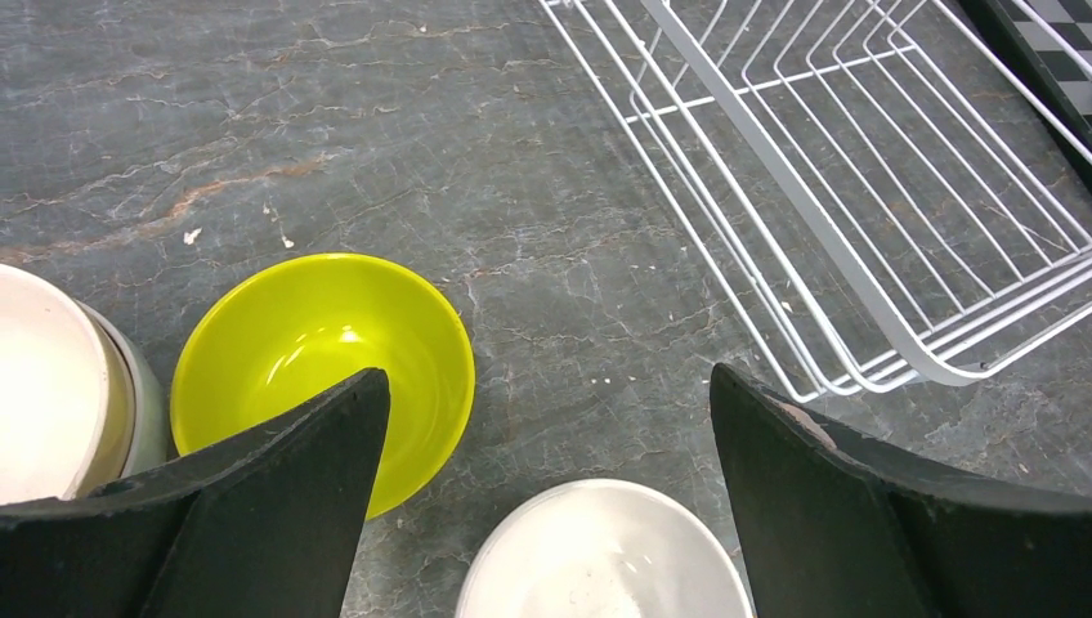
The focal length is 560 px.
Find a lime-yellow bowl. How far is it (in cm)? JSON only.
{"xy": [335, 314], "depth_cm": 25.9}
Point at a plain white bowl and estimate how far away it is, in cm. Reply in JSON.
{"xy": [150, 412], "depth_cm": 19.4}
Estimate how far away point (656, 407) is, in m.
0.290
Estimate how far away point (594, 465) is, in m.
0.271
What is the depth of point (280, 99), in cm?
33.4
